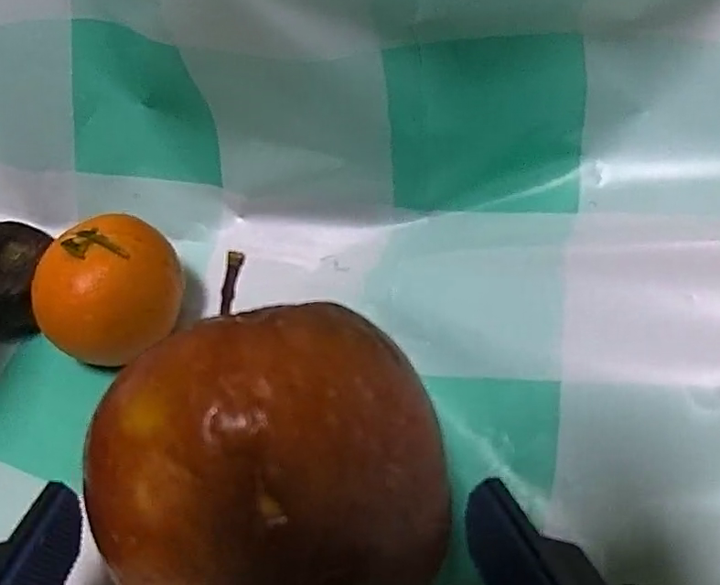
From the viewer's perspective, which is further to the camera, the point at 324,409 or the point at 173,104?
the point at 173,104

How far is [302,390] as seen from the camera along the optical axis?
83 mm

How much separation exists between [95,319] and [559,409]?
0.391 ft

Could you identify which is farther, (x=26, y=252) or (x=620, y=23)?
(x=26, y=252)

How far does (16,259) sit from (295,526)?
137 millimetres

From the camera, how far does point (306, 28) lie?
0.391 ft

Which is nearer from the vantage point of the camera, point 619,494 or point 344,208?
point 619,494

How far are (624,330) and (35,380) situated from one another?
0.17 m

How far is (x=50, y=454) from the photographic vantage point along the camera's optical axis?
5.41 inches

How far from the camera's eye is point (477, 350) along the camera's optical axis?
0.14 metres

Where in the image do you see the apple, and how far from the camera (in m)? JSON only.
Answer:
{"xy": [265, 474], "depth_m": 0.076}

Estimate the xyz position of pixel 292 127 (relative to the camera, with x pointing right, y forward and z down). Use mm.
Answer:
(-17, 149, -45)

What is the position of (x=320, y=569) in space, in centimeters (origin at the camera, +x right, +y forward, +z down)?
(-0.5, 7.8, 4.2)

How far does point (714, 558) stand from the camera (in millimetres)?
92

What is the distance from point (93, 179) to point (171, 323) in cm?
6.8

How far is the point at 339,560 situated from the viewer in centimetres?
7.9

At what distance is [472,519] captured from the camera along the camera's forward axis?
0.11 metres

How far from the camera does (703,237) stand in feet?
0.40
